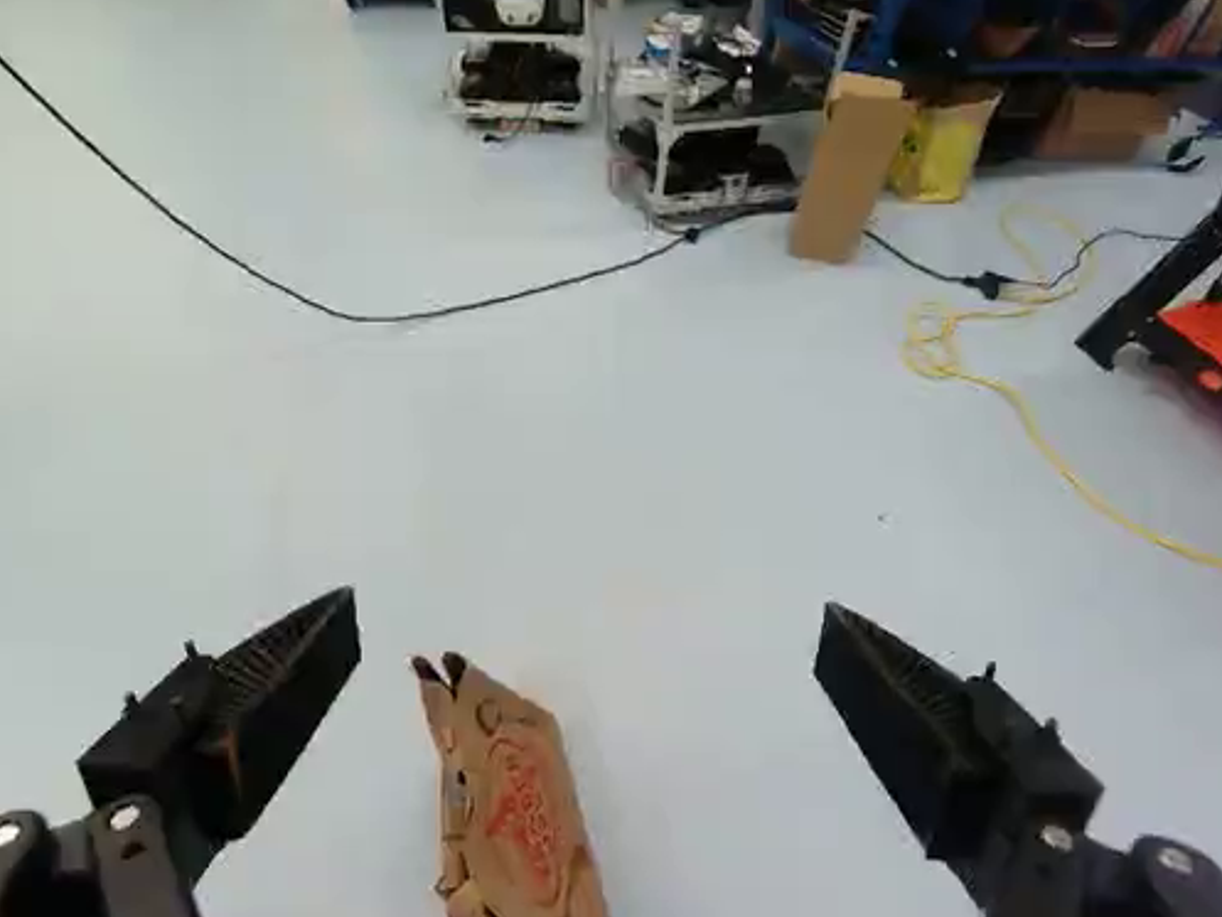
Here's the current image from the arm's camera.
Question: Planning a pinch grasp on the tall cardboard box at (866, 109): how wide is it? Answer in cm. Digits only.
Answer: 19.6

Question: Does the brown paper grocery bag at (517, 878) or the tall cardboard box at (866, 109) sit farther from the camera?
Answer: tall cardboard box

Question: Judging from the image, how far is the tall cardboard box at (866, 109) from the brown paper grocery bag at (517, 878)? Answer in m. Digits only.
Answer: 1.755

